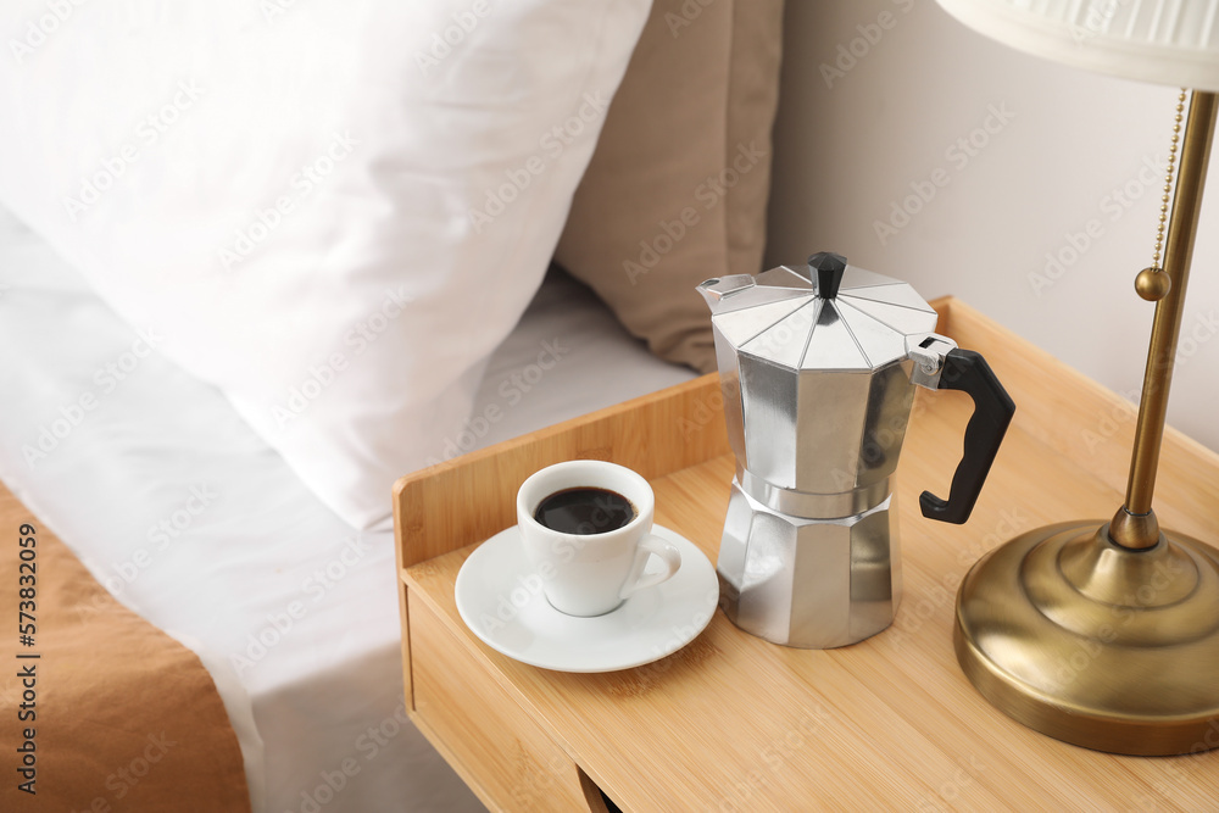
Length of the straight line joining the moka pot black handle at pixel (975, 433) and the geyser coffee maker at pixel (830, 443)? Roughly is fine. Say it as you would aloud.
seven centimetres

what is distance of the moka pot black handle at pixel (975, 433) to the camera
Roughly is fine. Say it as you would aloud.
seventy-seven centimetres

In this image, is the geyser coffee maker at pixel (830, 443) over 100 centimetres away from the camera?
no

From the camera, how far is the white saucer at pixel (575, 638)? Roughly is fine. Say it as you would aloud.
eighty-three centimetres

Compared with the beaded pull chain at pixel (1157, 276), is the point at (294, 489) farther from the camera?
yes

